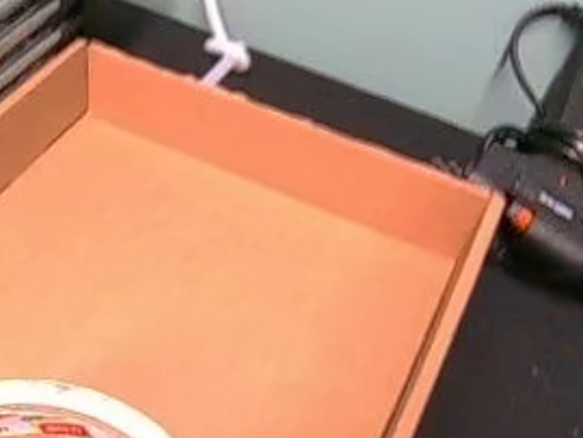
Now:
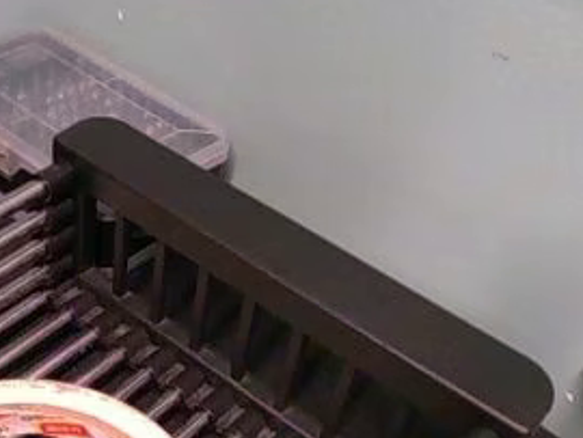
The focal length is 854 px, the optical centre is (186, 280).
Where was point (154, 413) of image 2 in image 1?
out of view
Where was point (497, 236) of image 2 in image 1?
out of view
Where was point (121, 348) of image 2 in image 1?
out of view
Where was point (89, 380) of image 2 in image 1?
out of view
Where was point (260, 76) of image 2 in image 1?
out of view
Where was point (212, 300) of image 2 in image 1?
out of view
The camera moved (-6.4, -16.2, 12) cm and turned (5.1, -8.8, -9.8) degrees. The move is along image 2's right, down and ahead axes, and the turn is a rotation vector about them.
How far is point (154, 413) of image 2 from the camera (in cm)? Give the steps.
In image 1: out of view, so can't triangulate
Depth ≈ 34.2 cm
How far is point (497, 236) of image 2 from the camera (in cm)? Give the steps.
In image 1: out of view, so can't triangulate
Depth ≈ 35.2 cm
